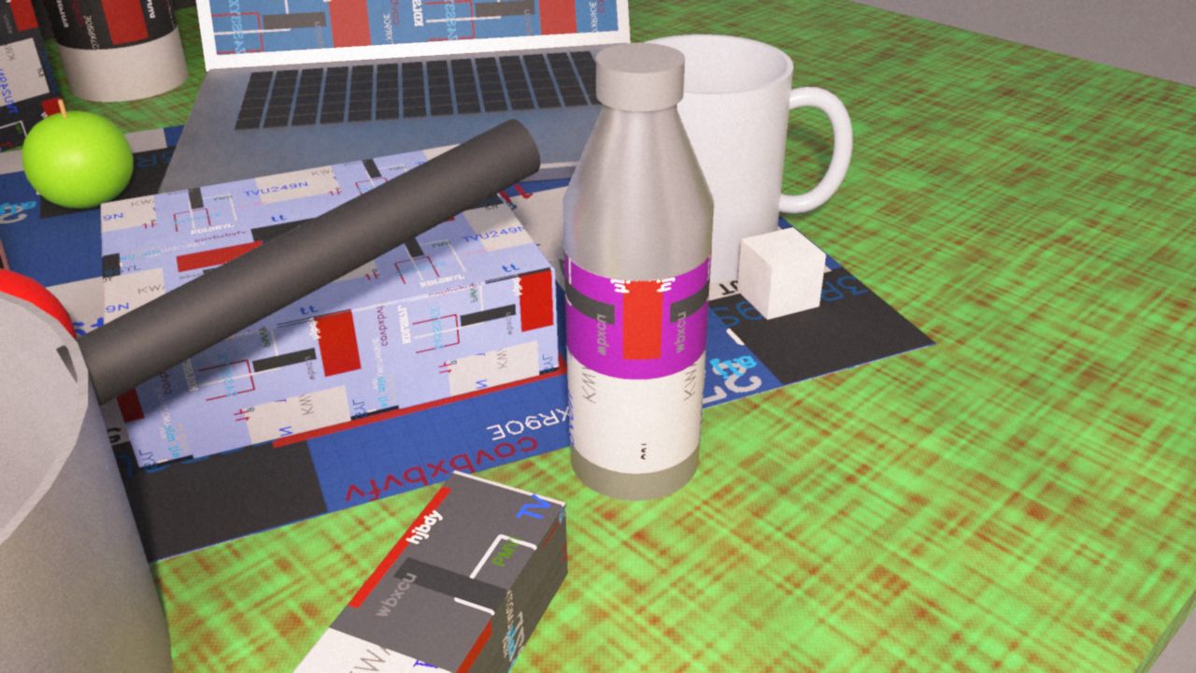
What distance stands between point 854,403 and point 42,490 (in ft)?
1.102

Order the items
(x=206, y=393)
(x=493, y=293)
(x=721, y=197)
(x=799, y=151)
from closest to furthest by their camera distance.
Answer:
(x=206, y=393) → (x=493, y=293) → (x=721, y=197) → (x=799, y=151)

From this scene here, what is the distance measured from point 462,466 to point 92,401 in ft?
0.562

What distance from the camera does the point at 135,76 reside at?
0.789 m

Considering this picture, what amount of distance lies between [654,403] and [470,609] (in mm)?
110

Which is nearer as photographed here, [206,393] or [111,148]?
[206,393]

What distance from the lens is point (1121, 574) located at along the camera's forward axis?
39.3cm

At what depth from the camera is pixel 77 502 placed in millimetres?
283

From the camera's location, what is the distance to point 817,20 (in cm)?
94.2

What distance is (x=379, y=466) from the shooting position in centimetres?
44.7

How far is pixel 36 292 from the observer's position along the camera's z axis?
0.453 meters

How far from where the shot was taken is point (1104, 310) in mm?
543

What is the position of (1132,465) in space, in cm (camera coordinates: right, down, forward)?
(22.6, 5.5, 44.4)

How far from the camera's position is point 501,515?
36.9 centimetres

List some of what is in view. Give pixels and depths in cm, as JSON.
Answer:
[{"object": "cube", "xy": [780, 273], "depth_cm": 52.6}, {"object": "box", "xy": [338, 336], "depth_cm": 44.6}]

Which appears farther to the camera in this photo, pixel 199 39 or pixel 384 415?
pixel 199 39

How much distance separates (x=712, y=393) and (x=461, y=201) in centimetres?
17.0

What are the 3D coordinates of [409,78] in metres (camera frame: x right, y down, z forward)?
(-0.142, -0.195, 0.793)
